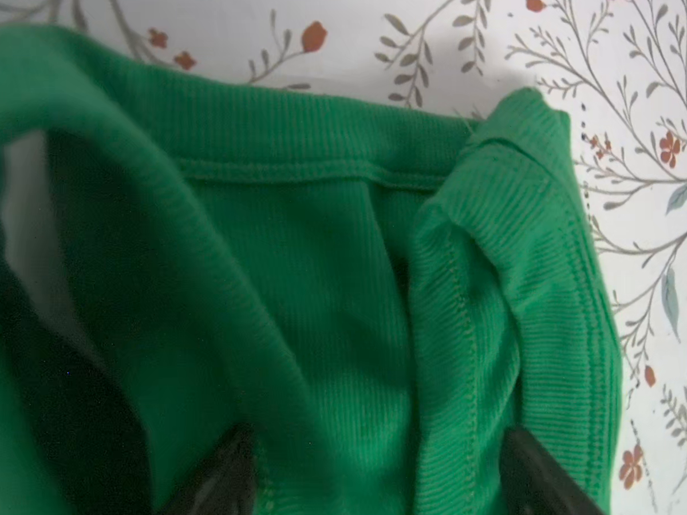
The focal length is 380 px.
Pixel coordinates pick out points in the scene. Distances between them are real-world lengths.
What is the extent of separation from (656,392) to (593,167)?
101 millimetres

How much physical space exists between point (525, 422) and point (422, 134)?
89mm

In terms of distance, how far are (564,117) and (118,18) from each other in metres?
0.137

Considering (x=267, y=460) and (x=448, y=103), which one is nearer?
(x=267, y=460)

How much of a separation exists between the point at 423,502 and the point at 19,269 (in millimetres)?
113

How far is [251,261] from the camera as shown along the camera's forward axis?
0.331ft

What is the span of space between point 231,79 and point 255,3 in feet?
0.067

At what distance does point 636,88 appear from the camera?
0.489 feet

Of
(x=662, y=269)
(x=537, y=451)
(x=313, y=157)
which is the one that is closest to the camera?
(x=537, y=451)

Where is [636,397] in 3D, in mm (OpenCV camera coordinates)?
(126, 56, 157)

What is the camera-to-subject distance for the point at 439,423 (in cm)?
10.9

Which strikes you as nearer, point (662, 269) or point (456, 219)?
point (456, 219)

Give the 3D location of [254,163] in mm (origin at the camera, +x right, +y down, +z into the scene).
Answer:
(-22, -22, 99)

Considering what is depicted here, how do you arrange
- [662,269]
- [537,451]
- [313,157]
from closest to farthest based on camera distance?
[537,451] < [313,157] < [662,269]

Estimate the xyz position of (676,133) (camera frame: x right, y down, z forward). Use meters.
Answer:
(0.154, -0.054, 0.160)

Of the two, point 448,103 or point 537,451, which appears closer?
point 537,451

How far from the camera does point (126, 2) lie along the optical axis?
0.298 feet

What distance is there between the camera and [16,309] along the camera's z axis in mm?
89

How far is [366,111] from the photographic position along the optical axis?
0.350 feet

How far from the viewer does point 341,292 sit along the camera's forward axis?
0.347 feet

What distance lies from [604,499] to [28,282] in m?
0.168

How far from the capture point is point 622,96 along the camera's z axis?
0.146 meters

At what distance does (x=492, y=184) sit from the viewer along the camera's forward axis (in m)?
0.099
